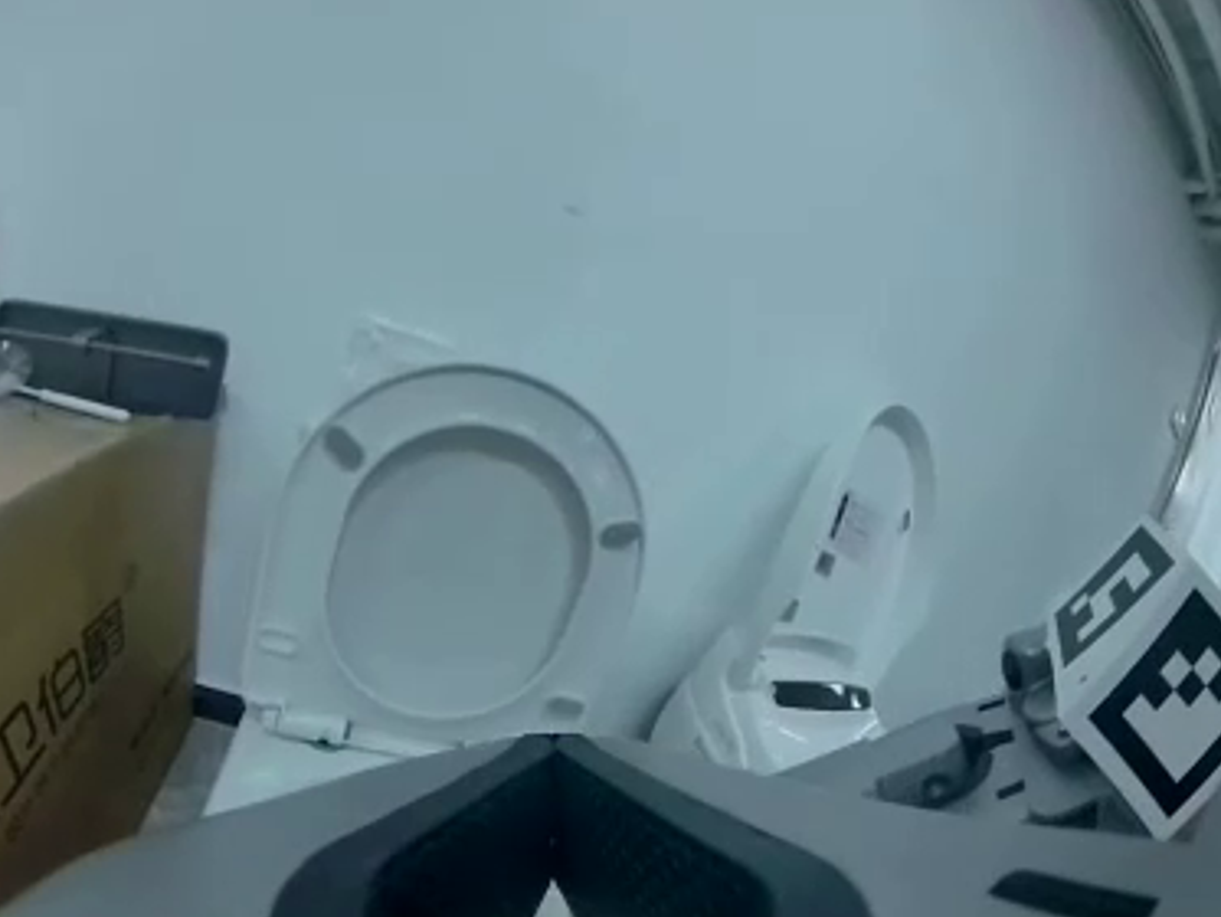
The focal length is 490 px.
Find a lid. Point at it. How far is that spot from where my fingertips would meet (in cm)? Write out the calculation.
Where the fingertips would meet: pixel (579, 719), depth ≈ 11.0 cm
Lid: pixel (450, 584), depth ≈ 47.2 cm
Ahead = object depth − fingertip depth = 47.2 − 11.0 = 36.2 cm
Right of the fingertips ≈ -10.0 cm
Down from the fingertips ≈ 3.7 cm
Total distance = √(ahead² + right² + down²) = √(36.2² + (-10.0)² + 3.7²) = 37.7 cm
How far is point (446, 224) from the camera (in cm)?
62.0
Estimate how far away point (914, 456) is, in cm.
83.1
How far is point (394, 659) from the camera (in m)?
0.473
